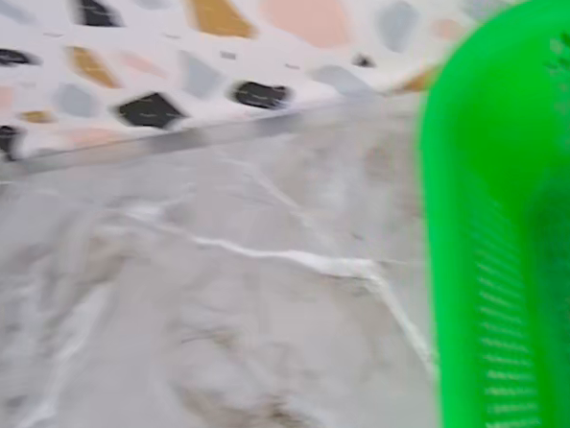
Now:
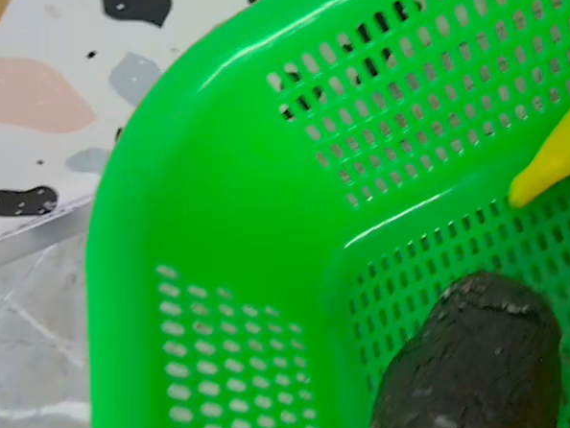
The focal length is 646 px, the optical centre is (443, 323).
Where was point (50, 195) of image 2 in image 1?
[286, 95]
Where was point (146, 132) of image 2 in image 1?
[469, 54]
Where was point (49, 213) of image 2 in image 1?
[279, 109]
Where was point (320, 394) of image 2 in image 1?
[524, 274]
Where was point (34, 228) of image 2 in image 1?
[260, 119]
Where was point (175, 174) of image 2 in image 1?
[477, 92]
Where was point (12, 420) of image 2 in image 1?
[249, 257]
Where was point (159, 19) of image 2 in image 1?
out of view
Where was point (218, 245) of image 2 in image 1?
[485, 150]
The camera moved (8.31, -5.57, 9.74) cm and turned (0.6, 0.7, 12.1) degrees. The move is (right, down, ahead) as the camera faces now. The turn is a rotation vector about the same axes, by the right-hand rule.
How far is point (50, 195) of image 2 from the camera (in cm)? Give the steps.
Match in image 1: (286, 95)
Lens distortion: small, but non-square pixels can throw off triangulation
Depth: about 39.4 cm
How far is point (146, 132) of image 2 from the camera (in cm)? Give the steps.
Match in image 1: (469, 54)
Lens distortion: small, but non-square pixels can throw off triangulation
Depth: about 22.0 cm
